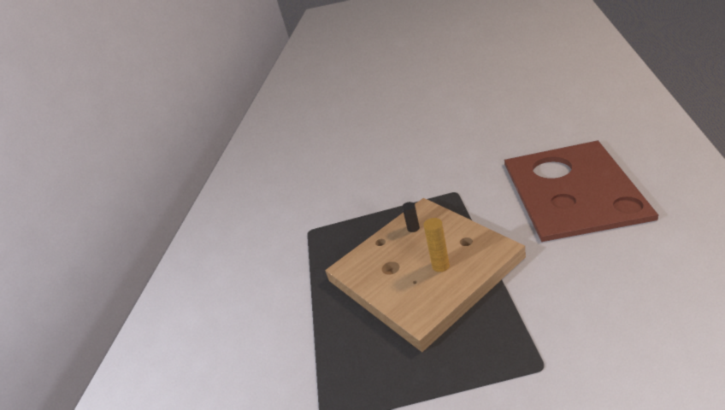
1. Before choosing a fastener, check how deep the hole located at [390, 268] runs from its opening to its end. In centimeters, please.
1.2
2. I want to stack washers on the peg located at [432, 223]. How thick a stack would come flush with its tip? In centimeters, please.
6.8
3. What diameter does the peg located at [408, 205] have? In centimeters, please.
1.7
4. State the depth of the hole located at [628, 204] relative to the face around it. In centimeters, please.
0.5
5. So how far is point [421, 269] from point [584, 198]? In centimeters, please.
24.4
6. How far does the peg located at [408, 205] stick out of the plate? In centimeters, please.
3.9
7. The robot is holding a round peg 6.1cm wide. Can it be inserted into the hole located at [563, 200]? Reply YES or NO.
NO
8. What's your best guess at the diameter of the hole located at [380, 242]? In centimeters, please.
1.4
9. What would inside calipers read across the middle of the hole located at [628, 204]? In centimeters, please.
3.4
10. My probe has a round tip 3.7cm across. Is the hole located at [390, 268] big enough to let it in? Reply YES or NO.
NO
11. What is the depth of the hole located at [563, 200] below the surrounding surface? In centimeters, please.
0.4
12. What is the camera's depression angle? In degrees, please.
36
